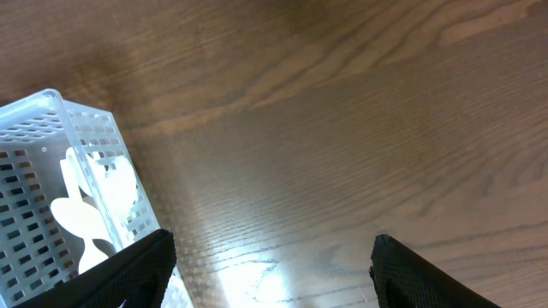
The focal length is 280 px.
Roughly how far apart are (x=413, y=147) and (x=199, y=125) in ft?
0.801

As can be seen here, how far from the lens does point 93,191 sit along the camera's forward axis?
9.18 inches

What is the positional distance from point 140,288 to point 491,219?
1.246 feet

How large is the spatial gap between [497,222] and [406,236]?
0.347 ft

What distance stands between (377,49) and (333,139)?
110 millimetres

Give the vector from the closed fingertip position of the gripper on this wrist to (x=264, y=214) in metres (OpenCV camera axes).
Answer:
(-0.008, 0.037, 0.228)

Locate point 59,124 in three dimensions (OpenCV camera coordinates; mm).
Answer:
(-226, -30, 293)

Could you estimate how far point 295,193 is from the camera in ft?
1.051

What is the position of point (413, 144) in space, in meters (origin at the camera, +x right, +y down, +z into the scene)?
(0.161, -0.010, 0.313)

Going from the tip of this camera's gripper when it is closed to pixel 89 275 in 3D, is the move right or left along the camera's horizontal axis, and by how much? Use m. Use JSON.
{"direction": "left", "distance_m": 0.041}

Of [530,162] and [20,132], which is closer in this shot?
[20,132]

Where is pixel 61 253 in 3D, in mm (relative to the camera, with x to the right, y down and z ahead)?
(-239, 115, 312)

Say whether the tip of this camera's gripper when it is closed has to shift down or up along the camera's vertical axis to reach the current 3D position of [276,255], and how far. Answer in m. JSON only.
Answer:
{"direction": "down", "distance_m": 0.086}

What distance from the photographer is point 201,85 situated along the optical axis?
312mm

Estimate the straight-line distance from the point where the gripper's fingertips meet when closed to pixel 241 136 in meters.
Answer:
0.230

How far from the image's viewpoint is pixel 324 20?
0.997 feet

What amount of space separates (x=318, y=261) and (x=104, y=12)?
374 mm

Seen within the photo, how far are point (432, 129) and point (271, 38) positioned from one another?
20.8 cm

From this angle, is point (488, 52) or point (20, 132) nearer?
point (20, 132)

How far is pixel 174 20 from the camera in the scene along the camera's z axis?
307mm

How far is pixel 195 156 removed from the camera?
31.9 cm

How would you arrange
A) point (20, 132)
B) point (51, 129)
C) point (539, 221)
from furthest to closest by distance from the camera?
point (539, 221)
point (51, 129)
point (20, 132)

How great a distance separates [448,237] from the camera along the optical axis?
0.321m

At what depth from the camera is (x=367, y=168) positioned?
31.6cm

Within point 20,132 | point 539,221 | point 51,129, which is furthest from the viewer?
point 539,221

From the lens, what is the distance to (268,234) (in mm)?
325

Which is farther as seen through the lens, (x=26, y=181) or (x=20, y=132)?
(x=26, y=181)
